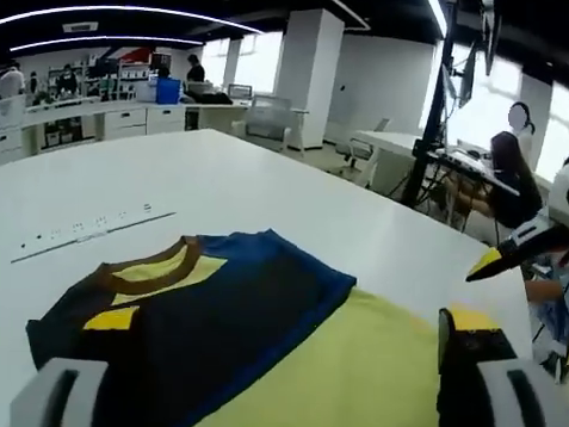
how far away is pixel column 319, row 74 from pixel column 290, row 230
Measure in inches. 165.2 in
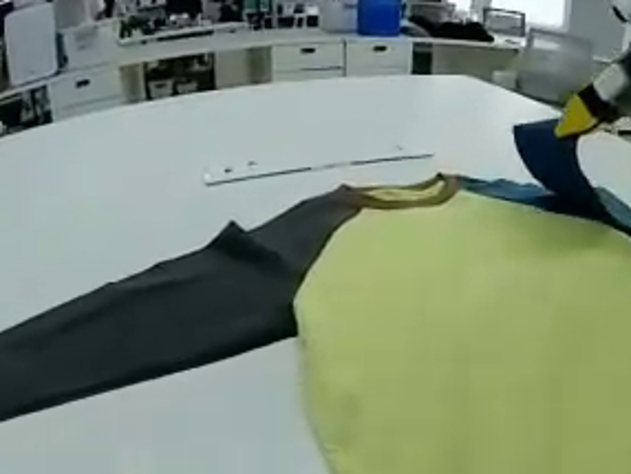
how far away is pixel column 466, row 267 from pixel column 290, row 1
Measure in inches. 228.8 in
